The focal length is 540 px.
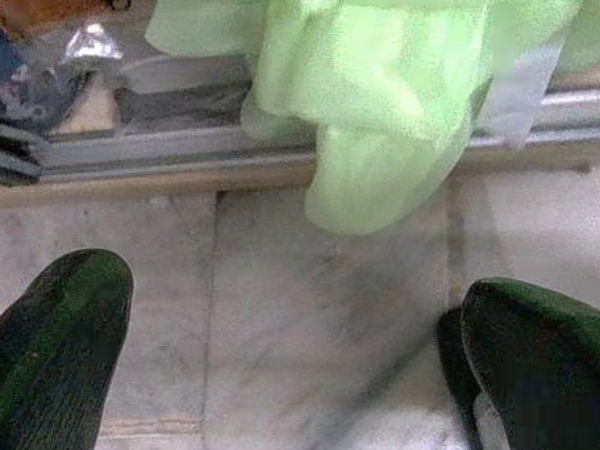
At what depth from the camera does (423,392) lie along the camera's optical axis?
0.632m

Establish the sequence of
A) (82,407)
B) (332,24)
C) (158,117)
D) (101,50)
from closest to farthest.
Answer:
1. (82,407)
2. (332,24)
3. (101,50)
4. (158,117)

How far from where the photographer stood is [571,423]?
0.072 meters

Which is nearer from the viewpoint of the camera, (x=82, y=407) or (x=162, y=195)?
(x=82, y=407)

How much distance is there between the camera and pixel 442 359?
2.077 ft

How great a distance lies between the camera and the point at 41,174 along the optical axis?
0.624 metres

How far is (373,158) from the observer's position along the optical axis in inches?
14.46

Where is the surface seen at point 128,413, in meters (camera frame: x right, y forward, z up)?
(-0.224, 0.673, -0.246)

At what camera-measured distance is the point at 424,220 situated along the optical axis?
648 millimetres

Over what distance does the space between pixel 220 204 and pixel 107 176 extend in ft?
0.461

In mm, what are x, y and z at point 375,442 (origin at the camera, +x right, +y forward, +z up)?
(90, 635, -261)

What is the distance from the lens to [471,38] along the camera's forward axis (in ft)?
0.926

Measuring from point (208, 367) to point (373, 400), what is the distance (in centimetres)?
20.9

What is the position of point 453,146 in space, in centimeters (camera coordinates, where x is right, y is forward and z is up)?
(10.2, 37.1, 5.2)

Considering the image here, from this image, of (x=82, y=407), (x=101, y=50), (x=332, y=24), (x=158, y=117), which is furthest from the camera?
(x=158, y=117)

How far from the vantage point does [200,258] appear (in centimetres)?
68.2

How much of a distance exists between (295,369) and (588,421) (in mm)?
615

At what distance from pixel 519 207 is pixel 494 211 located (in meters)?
0.027

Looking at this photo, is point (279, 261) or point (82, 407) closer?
point (82, 407)

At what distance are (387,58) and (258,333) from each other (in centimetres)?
46.1

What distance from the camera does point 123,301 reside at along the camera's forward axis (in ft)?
0.305

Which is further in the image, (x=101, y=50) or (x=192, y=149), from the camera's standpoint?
(x=192, y=149)

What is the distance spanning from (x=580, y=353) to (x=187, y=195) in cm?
64.4
